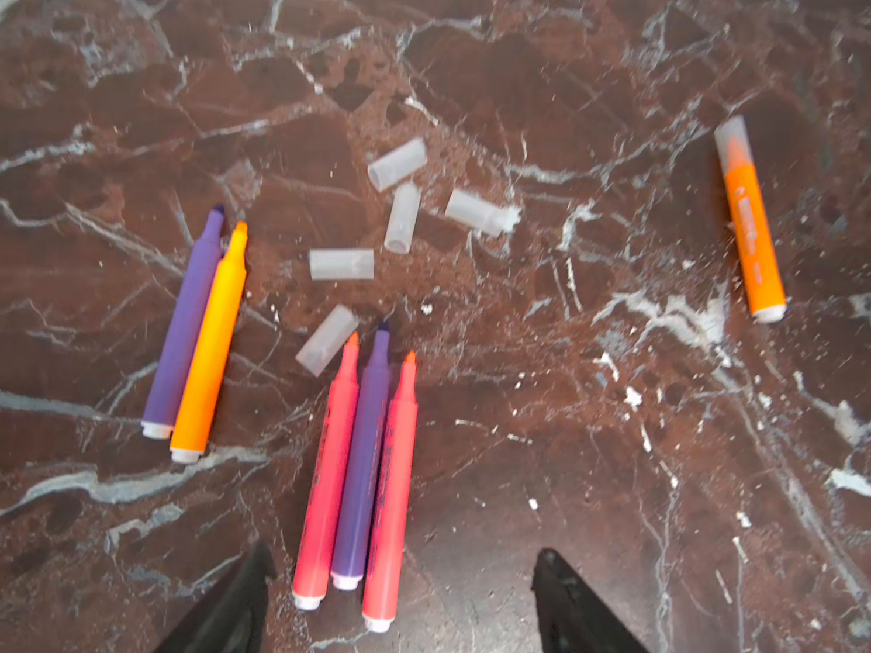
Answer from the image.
1. The arm sets a ruler down so it separates the pink-red marker pen at (387, 536) from the purple pen at (169, 381). Which side of the ruler is the pink-red marker pen at (387, 536) on in the image, right or left?
right
2. Suppose the photo is turned upside down. Does the purple pen at (169, 381) end up nearer the bottom than the orange pen at (738, 166)?
no
3. Which side of the orange pen at (738, 166), right or left, should a spoon go if it must sit between the orange pen at (738, 166) and the pink-red marker pen at (387, 536) in the picture?
left
4. If the column index for the orange pen at (738, 166) were accidentally copied from the purple pen at (169, 381), would it be too large or too small, with columns numbered left to right?
too small
